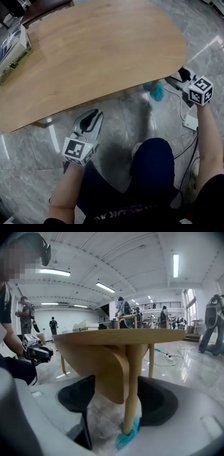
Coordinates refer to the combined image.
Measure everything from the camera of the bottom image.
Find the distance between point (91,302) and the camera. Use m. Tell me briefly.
Looking through the camera, point (91,302) is about 4.967 m away.

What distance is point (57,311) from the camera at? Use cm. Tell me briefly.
The camera is separated from point (57,311) by 437.9 cm.

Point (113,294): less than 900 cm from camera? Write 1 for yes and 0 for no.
1

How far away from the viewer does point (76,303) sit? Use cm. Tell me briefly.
In camera coordinates, point (76,303) has a depth of 450.0 cm.

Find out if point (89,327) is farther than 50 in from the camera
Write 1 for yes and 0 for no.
0

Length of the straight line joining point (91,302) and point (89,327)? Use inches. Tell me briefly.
As the crow flies, point (91,302) to point (89,327) is 225.6 in.

